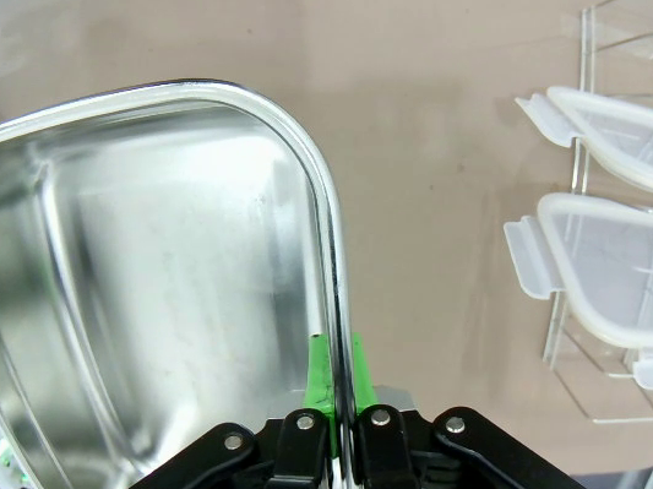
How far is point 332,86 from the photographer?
32.3cm

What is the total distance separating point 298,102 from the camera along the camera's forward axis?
0.33m

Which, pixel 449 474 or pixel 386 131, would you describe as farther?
pixel 386 131

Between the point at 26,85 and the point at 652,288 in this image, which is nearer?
the point at 652,288

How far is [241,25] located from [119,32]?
115 millimetres

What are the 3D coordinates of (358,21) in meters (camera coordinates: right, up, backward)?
(0.023, 0.168, -0.308)

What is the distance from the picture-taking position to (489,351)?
0.36 meters

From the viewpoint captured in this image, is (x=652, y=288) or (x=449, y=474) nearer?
(x=449, y=474)

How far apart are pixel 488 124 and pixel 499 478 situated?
285 mm

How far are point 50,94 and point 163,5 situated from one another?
0.463 ft

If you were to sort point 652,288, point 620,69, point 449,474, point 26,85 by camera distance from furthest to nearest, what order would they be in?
point 26,85 → point 652,288 → point 620,69 → point 449,474

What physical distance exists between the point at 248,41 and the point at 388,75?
4.43 inches

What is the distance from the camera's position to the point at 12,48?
0.35 m

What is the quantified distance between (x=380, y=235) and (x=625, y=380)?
0.28 metres

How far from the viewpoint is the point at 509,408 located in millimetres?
368

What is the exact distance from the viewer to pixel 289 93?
32.8 centimetres

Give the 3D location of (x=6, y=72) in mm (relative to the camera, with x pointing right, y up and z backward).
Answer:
(-330, 181, -353)

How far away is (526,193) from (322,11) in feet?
0.69

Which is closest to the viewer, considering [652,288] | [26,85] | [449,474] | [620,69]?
[449,474]

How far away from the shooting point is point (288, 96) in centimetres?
32.9

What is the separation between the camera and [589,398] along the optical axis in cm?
35.5

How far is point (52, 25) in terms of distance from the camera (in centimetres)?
33.6

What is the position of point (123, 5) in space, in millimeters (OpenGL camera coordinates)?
(-178, 211, -325)
